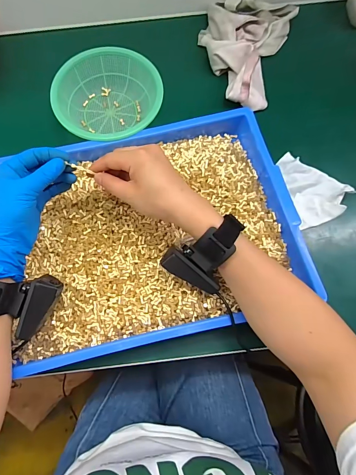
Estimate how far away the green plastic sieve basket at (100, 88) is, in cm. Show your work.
Opposite edges: (49, 94), (163, 94)
Actual size ≈ 17.7 cm
Apparent size = 163 − 49 = 114 px
Focal length ≈ 300 px
Distance = focal length × actual size ÷ apparent size = 300 × 17.7 ÷ 114 = 46.6 cm
